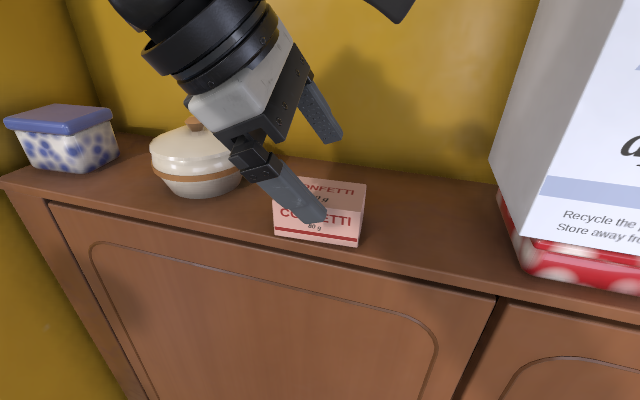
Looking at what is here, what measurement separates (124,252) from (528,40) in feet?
1.418

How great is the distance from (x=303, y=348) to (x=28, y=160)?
396mm

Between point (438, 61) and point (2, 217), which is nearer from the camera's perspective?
point (438, 61)

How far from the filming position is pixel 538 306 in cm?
22.7

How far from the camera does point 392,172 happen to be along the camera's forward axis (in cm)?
36.6

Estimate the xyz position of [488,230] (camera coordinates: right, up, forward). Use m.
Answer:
(0.147, -0.027, 0.273)

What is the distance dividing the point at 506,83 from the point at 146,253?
0.395 m

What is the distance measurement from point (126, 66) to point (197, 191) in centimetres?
24.0

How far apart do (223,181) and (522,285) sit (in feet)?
0.859

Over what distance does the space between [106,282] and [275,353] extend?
0.733ft

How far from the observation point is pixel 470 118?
1.058ft

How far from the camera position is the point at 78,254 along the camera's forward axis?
1.197 feet

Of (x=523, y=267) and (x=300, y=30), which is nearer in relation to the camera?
(x=523, y=267)

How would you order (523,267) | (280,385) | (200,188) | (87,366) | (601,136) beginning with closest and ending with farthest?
(601,136) → (523,267) → (200,188) → (280,385) → (87,366)

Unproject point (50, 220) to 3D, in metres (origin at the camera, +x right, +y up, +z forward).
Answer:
(-0.298, -0.023, 0.345)

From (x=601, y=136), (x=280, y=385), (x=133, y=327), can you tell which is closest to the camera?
(x=601, y=136)

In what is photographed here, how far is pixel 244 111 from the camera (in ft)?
0.509

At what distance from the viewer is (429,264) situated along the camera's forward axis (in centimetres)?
23.5

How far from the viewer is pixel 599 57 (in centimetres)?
15.3

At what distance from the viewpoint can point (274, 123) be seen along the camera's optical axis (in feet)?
0.530

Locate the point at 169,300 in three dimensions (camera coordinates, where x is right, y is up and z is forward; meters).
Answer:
(-0.173, -0.116, 0.359)

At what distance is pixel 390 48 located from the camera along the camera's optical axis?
0.311 meters

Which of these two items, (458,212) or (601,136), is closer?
(601,136)
